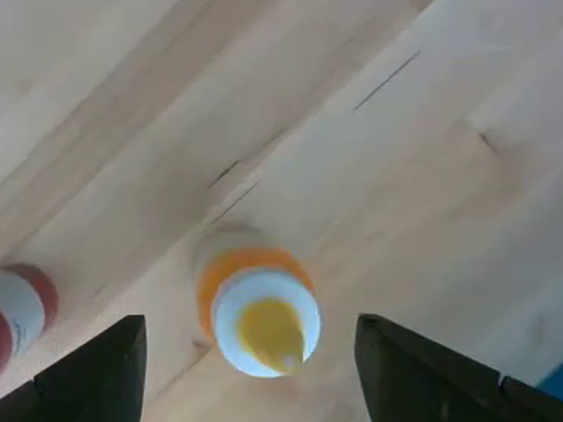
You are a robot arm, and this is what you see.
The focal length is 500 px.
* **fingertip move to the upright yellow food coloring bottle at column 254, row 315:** left 0.1cm, up 0.1cm and forward 1.2cm
